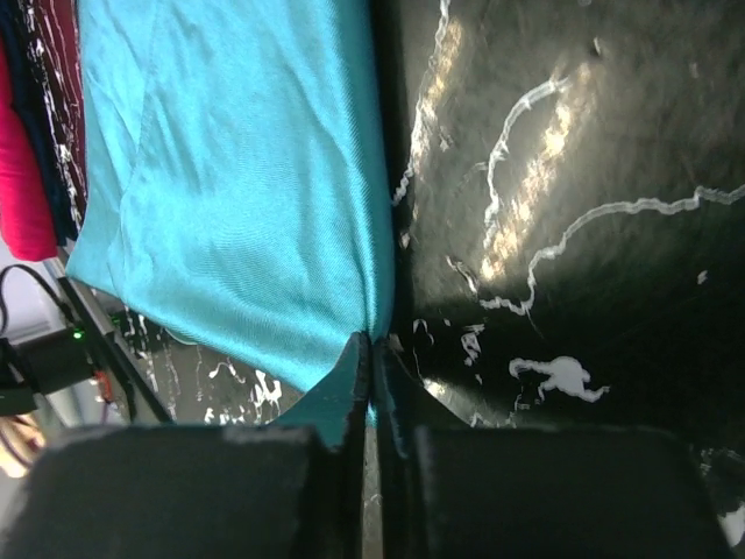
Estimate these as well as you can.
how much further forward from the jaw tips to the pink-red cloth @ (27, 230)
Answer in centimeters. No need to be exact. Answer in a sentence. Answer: The forward distance from the fingertips along the gripper's pointing direction to the pink-red cloth @ (27, 230) is 23 centimeters.
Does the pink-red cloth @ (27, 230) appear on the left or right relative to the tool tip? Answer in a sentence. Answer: In the photo, the pink-red cloth @ (27, 230) is found to the left of the gripper.
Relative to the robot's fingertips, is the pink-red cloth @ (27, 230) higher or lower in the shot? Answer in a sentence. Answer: The pink-red cloth @ (27, 230) is higher in the shot.
